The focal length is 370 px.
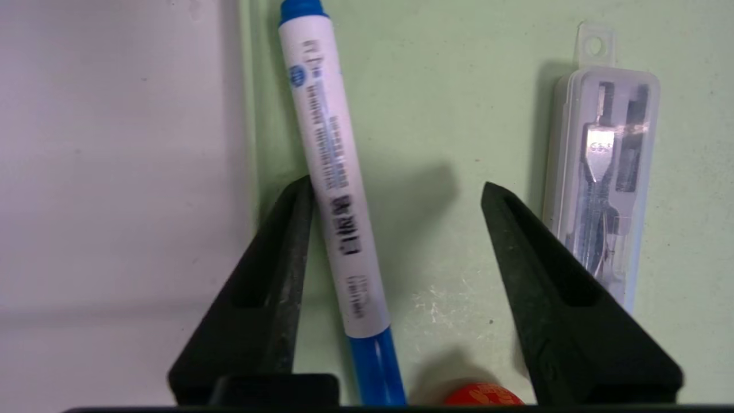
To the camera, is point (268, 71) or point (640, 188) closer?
point (268, 71)

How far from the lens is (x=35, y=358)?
0.107m

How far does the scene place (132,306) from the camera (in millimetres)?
110

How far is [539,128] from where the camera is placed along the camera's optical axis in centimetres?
12.6

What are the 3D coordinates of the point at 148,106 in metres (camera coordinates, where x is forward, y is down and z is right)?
(0.103, -0.027, -0.060)

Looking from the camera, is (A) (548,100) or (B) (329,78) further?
(A) (548,100)

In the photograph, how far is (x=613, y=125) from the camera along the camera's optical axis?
0.127 meters

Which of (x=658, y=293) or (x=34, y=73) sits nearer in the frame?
(x=34, y=73)

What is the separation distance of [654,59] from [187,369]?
0.169m

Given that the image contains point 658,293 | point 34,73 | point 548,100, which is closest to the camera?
point 34,73

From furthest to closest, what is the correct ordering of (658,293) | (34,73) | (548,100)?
(658,293), (548,100), (34,73)

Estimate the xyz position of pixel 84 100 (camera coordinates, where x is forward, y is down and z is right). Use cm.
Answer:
(10.0, -2.8, -7.6)

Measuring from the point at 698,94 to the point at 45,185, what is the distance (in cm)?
21.8

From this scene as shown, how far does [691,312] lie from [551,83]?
0.114 metres

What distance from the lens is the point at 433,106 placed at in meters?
0.118

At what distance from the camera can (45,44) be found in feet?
0.316

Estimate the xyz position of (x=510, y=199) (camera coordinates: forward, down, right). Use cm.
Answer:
(10.1, -0.1, 4.0)

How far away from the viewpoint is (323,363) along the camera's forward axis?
12.5 centimetres

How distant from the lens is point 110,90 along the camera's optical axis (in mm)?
101

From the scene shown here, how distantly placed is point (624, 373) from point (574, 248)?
8.1 cm

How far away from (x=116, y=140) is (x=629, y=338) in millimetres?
130

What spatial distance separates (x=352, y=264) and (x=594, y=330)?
62 millimetres

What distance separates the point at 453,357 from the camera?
13.4 cm
